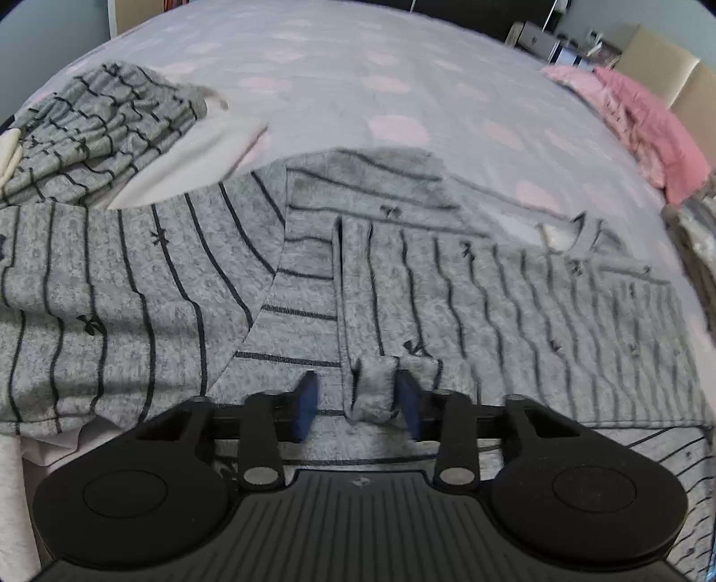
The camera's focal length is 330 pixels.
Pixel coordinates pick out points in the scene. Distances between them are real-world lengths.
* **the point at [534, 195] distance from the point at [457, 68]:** 417mm
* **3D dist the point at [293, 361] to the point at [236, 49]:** 547mm
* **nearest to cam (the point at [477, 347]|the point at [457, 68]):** the point at [477, 347]
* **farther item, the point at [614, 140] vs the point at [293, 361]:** the point at [614, 140]
